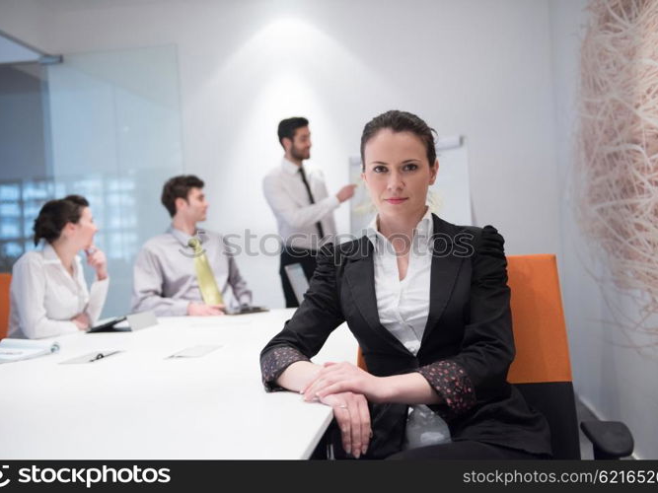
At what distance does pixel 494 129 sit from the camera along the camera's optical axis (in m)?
4.62

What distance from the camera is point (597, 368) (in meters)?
3.39

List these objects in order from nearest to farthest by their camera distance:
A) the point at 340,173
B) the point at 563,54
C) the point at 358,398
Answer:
the point at 358,398
the point at 563,54
the point at 340,173

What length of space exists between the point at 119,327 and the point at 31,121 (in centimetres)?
320

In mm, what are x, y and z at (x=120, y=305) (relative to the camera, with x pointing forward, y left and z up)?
(5104, 1827, -515)

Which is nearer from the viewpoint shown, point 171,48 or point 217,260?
point 217,260

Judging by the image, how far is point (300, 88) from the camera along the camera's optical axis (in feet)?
16.1

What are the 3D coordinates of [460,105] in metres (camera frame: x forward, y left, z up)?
(4.67, -1.05, 1.13)

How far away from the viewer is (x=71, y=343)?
2268 millimetres

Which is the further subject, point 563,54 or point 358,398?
point 563,54

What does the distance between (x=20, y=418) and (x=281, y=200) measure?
3.17m

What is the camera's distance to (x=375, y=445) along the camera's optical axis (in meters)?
1.35

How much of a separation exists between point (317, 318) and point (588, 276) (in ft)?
8.04

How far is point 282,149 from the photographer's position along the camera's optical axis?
16.0 ft

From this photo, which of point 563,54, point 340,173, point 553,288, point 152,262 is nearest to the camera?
point 553,288

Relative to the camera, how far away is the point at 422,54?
4723mm

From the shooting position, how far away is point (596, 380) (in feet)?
11.2

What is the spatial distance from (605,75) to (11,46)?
452 cm

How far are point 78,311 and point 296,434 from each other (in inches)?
85.7

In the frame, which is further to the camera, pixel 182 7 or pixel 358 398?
pixel 182 7

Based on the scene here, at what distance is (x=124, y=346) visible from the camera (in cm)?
211

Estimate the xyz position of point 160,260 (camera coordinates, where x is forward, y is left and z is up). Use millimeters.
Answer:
(3312, 960, -81)

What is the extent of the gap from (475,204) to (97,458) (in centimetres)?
403
